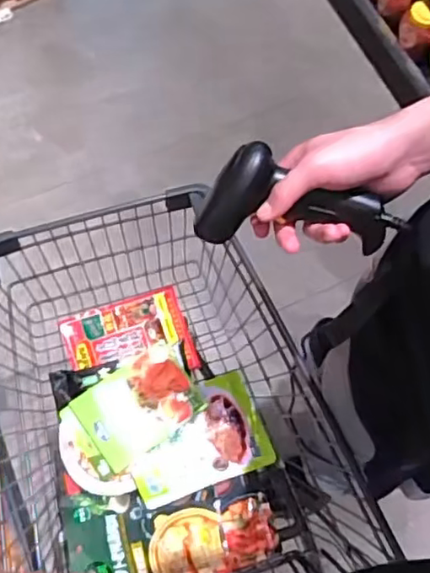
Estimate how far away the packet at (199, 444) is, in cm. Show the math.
Opposite edges: (131, 474), (263, 423)
Actual size ≈ 23.9 cm
Size in pixels = √((263 - 131)² + (474 - 423)²) = 142 px
Focal length ≈ 600 px
Depth = focal length · actual size / size in pixels = 600 · 23.9 / 142 = 101.0 cm
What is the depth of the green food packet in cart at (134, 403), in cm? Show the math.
Opposite edges: (84, 451), (190, 376)
Actual size ≈ 21.8 cm
Size in pixels = √((190 - 84)² + (451 - 376)²) = 130 px
Depth = focal length · actual size / size in pixels = 600 · 21.8 / 130 = 100.6 cm
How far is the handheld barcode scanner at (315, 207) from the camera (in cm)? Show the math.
Opposite edges: (216, 178), (375, 253)
Actual size ≈ 15.2 cm
Size in pixels = √((375 - 216)² + (253 - 178)²) = 176 px
Depth = focal length · actual size / size in pixels = 600 · 15.2 / 176 = 51.8 cm
